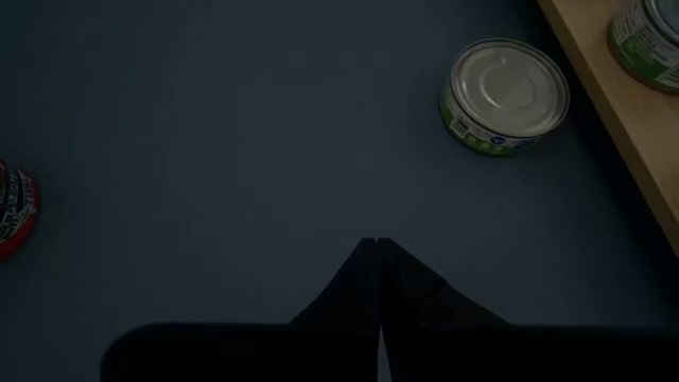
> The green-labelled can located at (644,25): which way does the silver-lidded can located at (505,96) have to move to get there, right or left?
Right
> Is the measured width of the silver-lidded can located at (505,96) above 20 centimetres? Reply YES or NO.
NO
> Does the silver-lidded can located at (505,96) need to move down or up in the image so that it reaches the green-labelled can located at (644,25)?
Up
